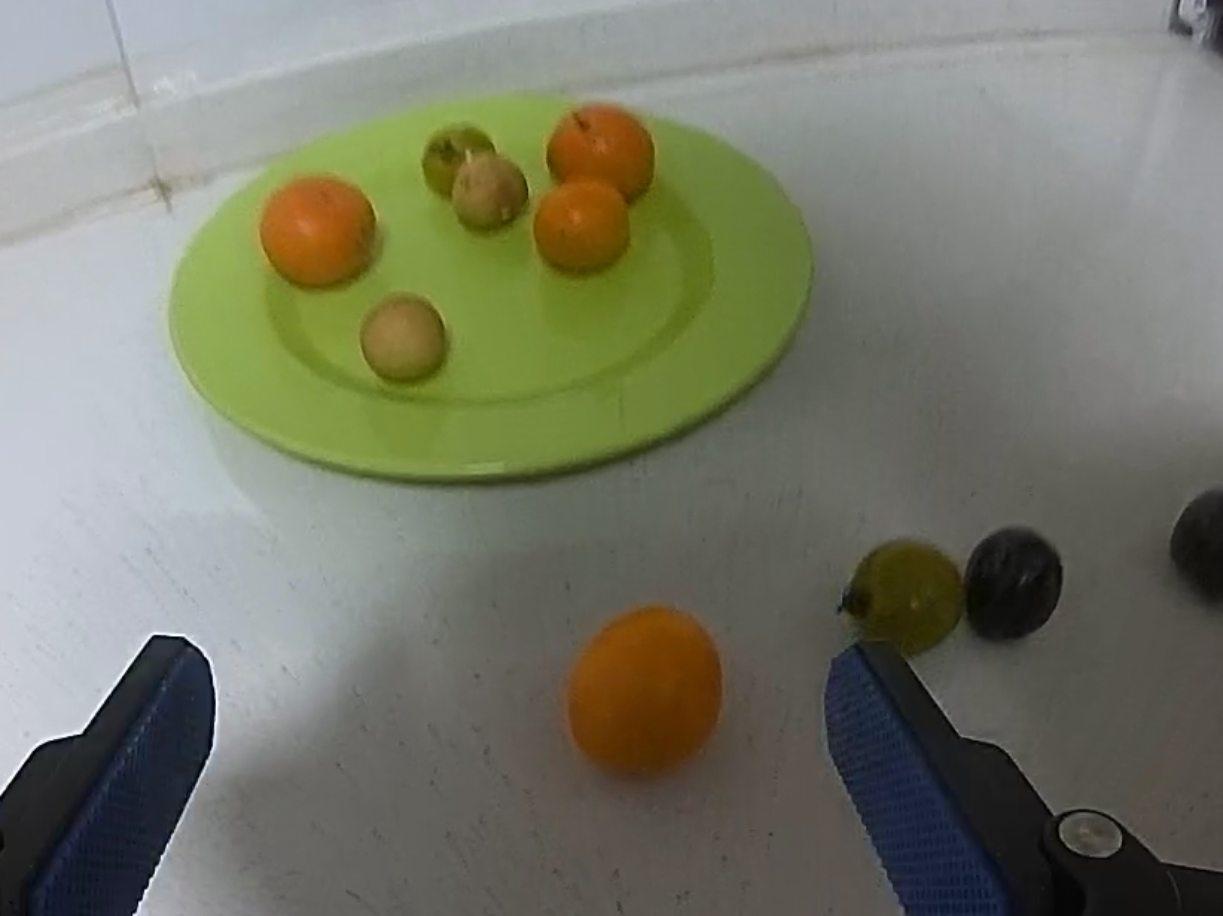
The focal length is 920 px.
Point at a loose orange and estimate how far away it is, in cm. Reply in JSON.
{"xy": [643, 687], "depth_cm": 17.2}
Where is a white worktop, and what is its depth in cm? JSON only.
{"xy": [383, 885], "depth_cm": 17.0}
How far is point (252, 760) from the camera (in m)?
0.192
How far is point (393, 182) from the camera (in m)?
0.358
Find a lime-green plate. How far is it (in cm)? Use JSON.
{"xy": [680, 350], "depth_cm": 26.8}
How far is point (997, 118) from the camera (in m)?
0.407
